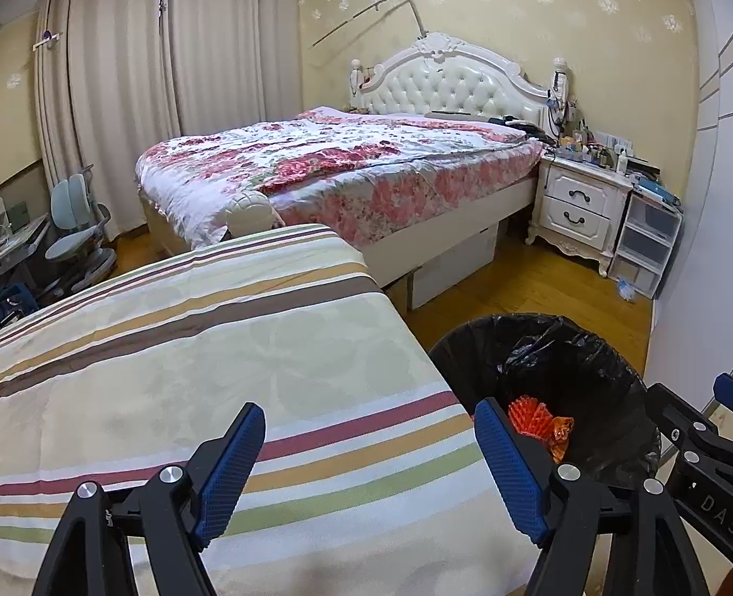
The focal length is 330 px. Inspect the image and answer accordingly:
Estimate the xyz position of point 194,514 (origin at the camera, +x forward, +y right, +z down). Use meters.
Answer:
(0.056, -0.041, 0.050)

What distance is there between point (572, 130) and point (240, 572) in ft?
7.538

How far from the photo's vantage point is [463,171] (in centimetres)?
104.6

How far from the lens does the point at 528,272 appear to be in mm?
1513

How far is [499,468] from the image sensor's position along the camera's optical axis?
83 millimetres

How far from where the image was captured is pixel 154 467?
15.0 cm

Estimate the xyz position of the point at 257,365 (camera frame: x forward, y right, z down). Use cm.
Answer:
(22.2, -7.8, 4.8)

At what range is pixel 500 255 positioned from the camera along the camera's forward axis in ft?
5.409

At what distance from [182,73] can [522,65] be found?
8.426 ft

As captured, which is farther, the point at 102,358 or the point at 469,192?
the point at 469,192

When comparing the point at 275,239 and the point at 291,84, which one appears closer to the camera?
the point at 275,239

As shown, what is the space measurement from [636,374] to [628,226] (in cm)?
154.9

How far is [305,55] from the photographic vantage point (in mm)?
2605

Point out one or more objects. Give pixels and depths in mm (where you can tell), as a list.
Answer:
- striped cloth (204, 364): 224 mm
- desk chair (76, 225)
- bin (578, 348): 327 mm

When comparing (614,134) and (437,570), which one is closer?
(437,570)

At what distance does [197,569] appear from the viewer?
0.039 meters

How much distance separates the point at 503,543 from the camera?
0.384 feet

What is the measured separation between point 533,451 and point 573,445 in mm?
330
